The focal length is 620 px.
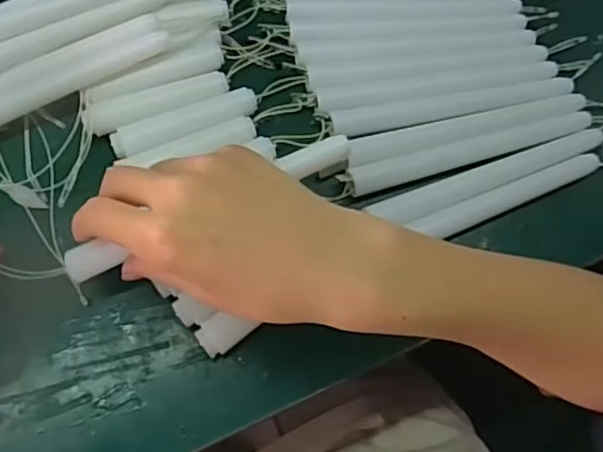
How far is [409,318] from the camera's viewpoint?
0.26 metres

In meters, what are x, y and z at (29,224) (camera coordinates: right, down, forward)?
(-0.160, -0.001, 0.347)

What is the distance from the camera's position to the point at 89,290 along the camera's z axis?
0.34 metres

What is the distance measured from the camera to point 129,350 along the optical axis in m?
0.33

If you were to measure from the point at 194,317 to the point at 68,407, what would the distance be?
0.267ft

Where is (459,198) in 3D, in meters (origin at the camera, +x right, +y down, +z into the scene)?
(0.087, -0.017, 0.364)

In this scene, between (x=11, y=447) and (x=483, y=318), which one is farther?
(x=11, y=447)

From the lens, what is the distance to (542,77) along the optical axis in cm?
38.4

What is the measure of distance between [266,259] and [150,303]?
123 millimetres

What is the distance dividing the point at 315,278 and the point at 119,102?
181 millimetres

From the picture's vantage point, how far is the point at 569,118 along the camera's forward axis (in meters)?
0.38

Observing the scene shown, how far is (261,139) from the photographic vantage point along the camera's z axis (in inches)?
14.00

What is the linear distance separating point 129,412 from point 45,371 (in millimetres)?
51

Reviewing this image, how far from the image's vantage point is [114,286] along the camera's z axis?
0.34 meters

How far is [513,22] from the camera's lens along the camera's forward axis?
0.40 metres

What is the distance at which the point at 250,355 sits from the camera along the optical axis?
1.102ft

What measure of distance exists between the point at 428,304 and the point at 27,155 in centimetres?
24.9

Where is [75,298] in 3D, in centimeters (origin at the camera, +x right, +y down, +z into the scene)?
(-12.6, 4.0, 33.4)
